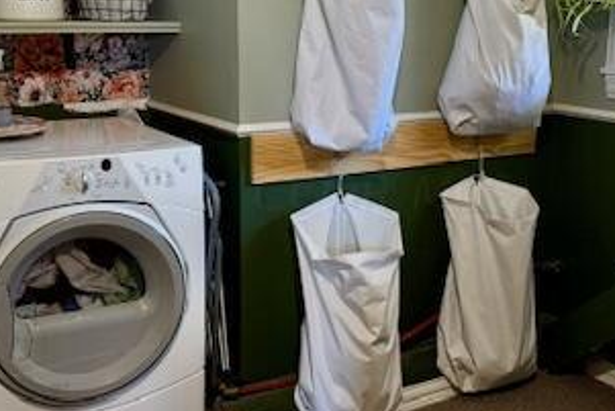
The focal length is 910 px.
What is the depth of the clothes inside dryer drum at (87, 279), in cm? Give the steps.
Edge pixels: (14, 300), (144, 279)
True size: about 37.4 cm
Size in the image = sqrt((144 - 14)^2 + (300 - 279)^2) = 132 px
Depth = focal length * true size / size in the image = 910 * 37.4 / 132 = 257.8 cm
